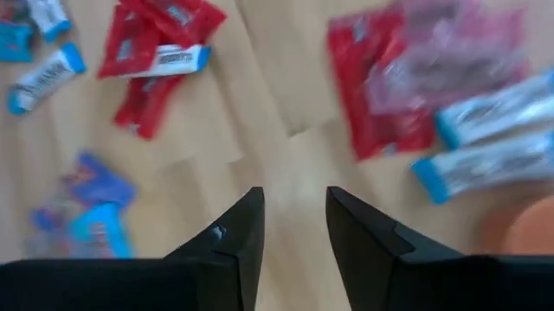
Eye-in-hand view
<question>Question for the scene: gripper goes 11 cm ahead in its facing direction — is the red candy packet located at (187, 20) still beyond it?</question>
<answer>Yes.</answer>
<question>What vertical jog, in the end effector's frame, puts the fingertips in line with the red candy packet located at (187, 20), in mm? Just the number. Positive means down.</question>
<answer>-81</answer>
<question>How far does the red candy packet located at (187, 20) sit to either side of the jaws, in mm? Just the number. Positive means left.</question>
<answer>94</answer>
